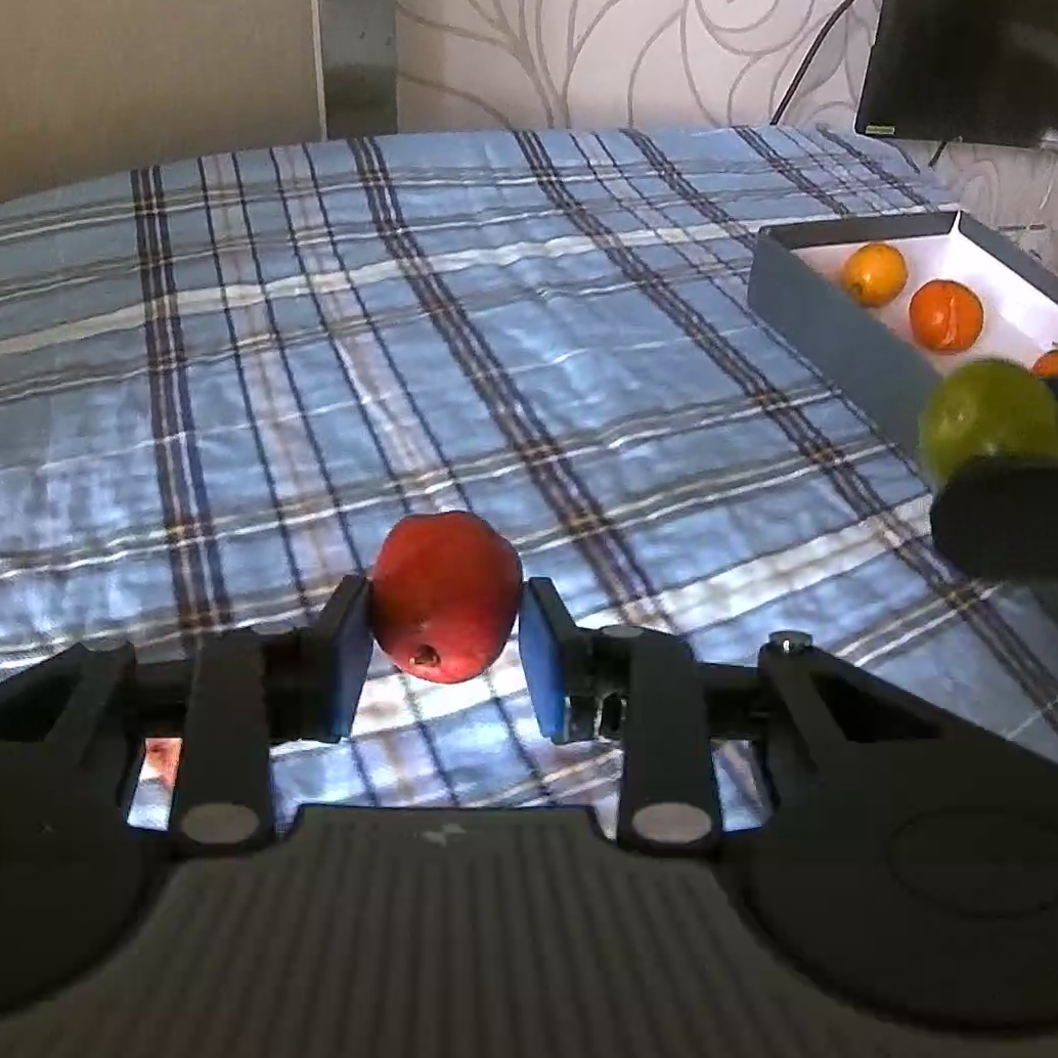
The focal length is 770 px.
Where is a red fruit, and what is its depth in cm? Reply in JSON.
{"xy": [446, 580], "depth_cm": 13.5}
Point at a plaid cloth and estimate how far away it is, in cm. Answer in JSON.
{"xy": [150, 405], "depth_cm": 29.2}
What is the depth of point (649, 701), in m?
0.083
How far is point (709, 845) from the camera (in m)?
0.057
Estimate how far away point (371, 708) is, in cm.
19.9
